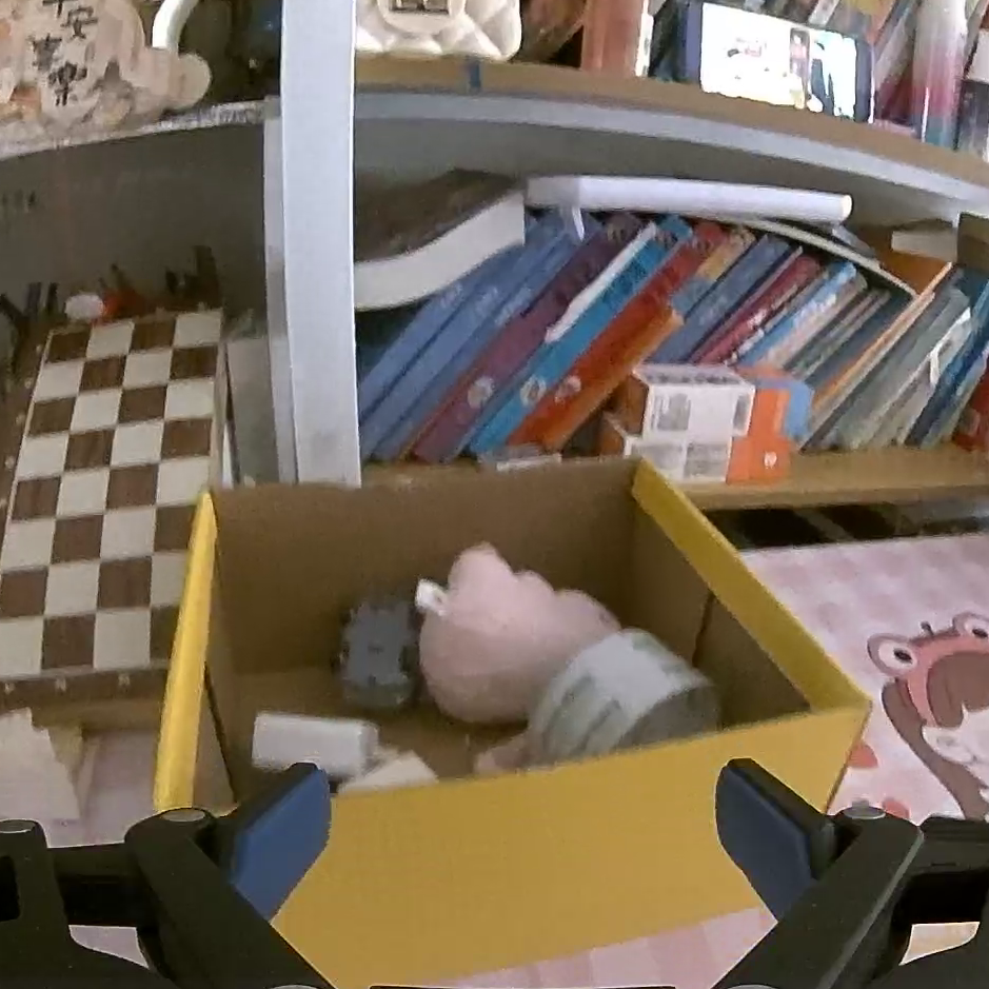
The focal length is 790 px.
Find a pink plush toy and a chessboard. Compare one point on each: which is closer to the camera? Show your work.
Pink plush toy: at (497, 635), depth ≈ 36.5 cm
Chessboard: at (116, 426), depth ≈ 41.6 cm
Comparison: 36.5 < 41.6
Closer: pink plush toy
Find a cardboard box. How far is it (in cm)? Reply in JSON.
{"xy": [660, 401], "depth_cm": 53.5}
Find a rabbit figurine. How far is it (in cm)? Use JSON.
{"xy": [63, 59], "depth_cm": 29.3}
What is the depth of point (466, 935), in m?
0.264
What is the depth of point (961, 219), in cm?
71.2
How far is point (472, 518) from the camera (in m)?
0.402
